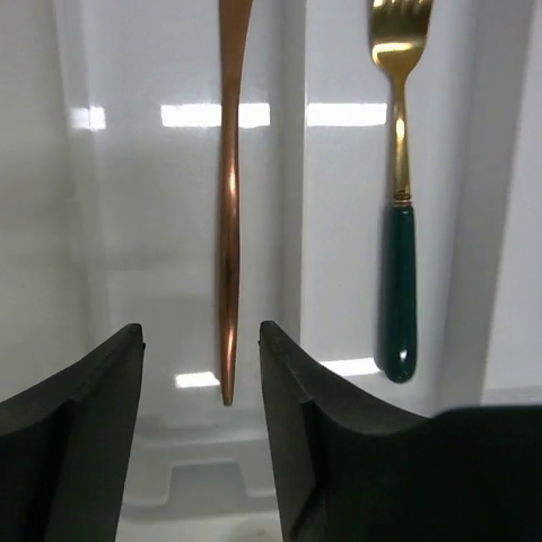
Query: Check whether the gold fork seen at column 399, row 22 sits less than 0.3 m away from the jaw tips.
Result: yes
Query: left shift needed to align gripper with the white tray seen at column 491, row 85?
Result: no
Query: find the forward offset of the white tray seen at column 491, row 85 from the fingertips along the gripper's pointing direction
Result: I'd say 100 mm.
